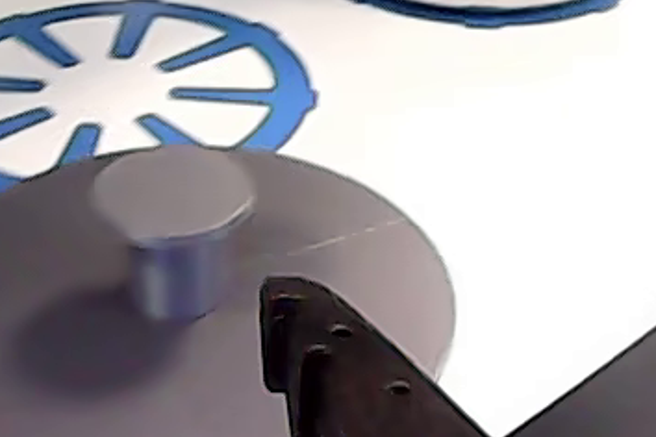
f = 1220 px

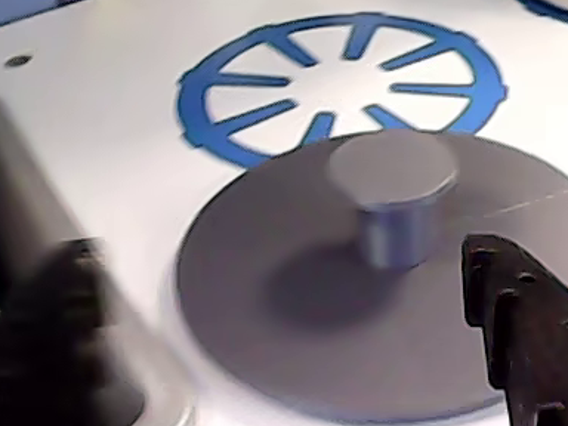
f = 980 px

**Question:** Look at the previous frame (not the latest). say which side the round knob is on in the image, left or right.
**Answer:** left

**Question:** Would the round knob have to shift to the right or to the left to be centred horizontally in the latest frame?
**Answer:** left

